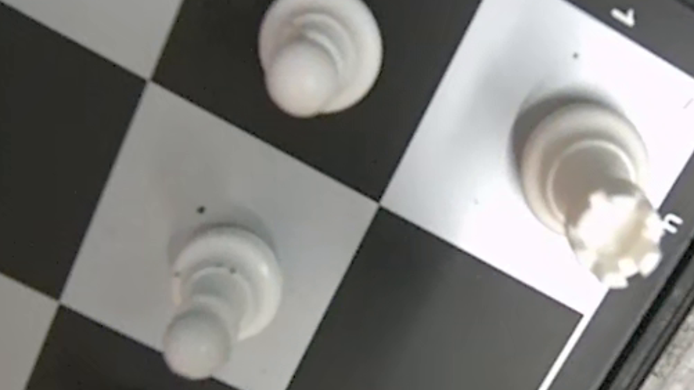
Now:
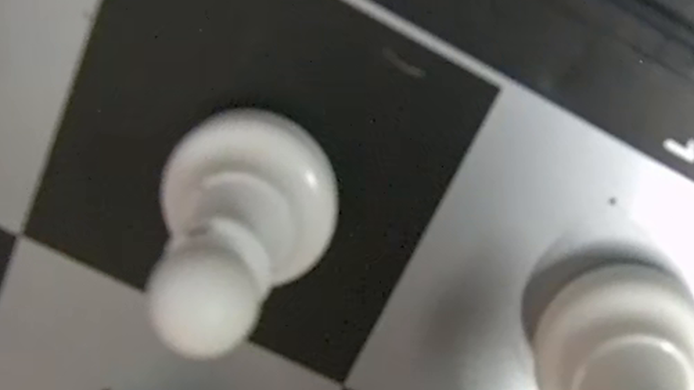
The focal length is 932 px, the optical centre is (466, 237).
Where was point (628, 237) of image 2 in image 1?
[586, 83]
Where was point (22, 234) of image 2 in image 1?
[151, 79]
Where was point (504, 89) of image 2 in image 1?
out of view
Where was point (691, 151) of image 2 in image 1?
[630, 18]
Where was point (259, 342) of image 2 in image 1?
[318, 166]
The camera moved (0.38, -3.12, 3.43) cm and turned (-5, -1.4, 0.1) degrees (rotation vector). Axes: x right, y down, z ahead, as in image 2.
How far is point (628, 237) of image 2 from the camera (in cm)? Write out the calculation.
In image 1: (586, 83)
Lens distortion: small, but non-square pixels can throw off triangulation
Depth by eye ≈ 9.2 cm
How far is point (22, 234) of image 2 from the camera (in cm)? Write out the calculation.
In image 1: (151, 79)
Lens distortion: small, but non-square pixels can throw off triangulation
Depth by eye ≈ 9.3 cm
